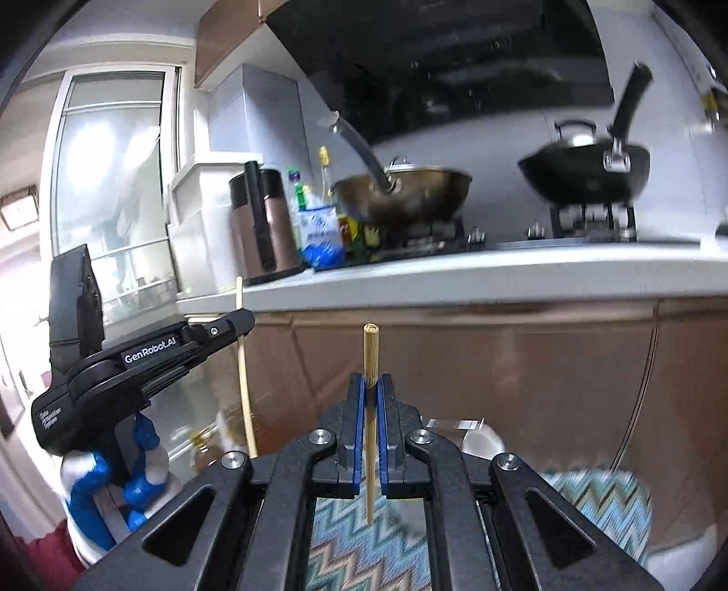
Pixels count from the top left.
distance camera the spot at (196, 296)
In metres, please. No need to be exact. 0.67 metres.
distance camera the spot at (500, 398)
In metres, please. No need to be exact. 0.33 metres.
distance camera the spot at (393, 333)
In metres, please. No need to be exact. 0.38 metres.
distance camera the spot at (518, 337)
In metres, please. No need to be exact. 0.30 metres.
